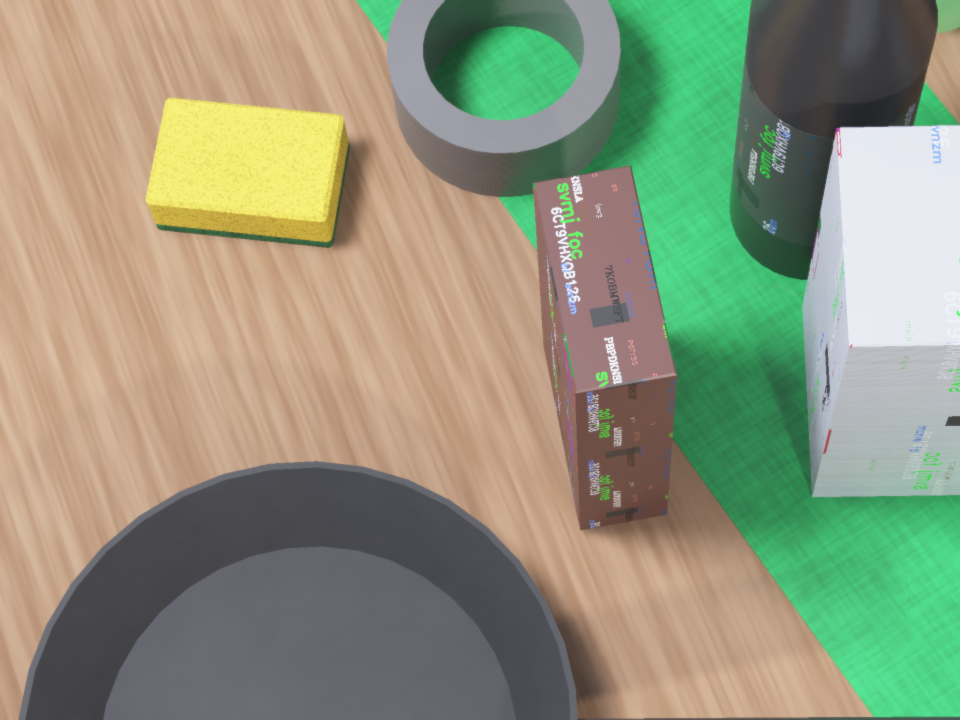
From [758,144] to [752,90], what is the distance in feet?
0.120

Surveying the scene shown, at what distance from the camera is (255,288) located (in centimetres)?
117.8

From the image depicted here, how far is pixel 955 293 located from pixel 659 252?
23.9cm

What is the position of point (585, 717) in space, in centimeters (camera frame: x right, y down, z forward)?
(4.7, 15.8, 109.5)

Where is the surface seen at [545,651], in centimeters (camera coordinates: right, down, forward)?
(2.8, 12.6, 107.0)

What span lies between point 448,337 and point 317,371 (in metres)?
0.064

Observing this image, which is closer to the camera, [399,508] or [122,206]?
[399,508]

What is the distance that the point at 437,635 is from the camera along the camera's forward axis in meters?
1.108

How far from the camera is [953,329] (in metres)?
0.952

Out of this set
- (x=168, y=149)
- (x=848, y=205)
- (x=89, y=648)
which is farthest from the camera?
(x=168, y=149)

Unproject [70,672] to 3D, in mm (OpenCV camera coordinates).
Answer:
(-180, 137, 1085)

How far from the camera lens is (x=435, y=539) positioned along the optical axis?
1102 millimetres

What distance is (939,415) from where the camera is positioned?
1024 millimetres

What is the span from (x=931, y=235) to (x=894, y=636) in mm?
218

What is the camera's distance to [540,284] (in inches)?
42.51

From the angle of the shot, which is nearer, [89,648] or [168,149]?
[89,648]

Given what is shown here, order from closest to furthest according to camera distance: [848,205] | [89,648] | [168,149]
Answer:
[848,205]
[89,648]
[168,149]

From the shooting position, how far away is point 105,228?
119.4cm

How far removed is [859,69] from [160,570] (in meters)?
0.382

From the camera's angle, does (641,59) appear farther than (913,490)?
Yes

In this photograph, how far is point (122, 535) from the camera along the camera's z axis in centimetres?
108.9

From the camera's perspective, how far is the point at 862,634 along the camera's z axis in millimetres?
1102

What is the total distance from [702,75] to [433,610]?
0.298 meters
